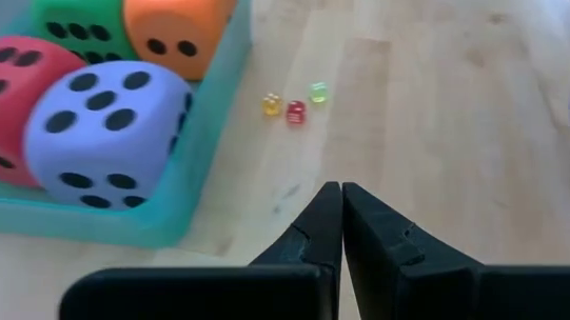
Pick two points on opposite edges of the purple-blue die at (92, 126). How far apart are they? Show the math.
Real span: about 8.2 cm
Edge pixels: (37, 104), (168, 158)
Apparent span = sqrt((168 - 37)^2 + (158 - 104)^2) = 142 px
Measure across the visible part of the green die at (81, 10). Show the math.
Real span: about 6.7 cm
Edge pixels: (32, 10), (121, 11)
Apparent span = sqrt((121 - 32)^2 + (11 - 10)^2) = 89 px
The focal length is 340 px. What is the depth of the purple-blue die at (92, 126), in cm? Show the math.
Depth = focal length * real span / apparent span = 340 * 8.2 / 142 = 19.6 cm
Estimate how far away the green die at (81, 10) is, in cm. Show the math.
Depth = focal length * real span / apparent span = 340 * 6.7 / 89 = 25.6 cm
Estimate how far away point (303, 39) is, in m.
0.363
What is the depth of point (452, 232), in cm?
22.7
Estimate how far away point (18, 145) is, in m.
0.197
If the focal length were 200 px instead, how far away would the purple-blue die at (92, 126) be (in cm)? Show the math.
Depth = focal length * real span / apparent span = 200 * 8.2 / 142 = 11.5 cm
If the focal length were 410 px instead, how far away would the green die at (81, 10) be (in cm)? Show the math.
Depth = focal length * real span / apparent span = 410 * 6.7 / 89 = 30.9 cm
